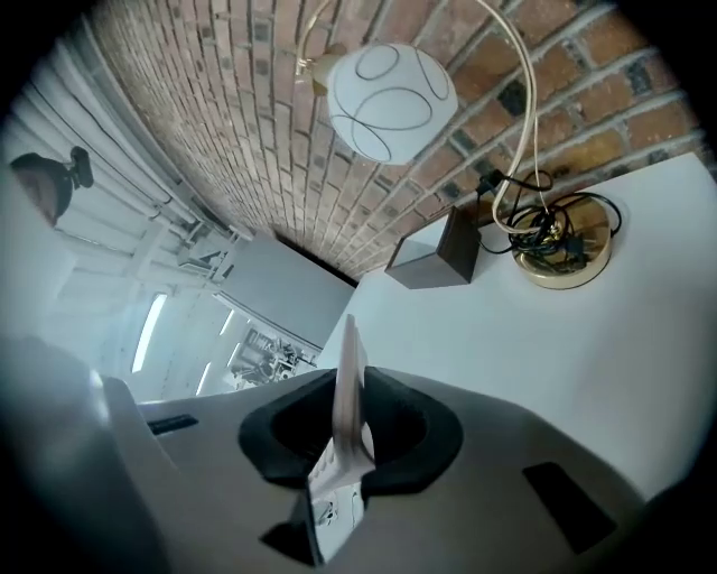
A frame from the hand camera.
1. Depth reading at the spot at pixel (397, 334)?
(A) 21 cm
(B) 42 cm
B
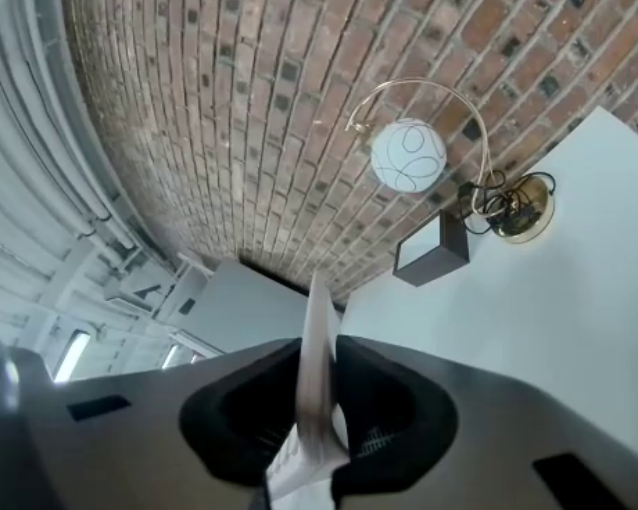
2. Depth reading at the spot at pixel (380, 74)?
(A) 32 cm
(B) 22 cm
A
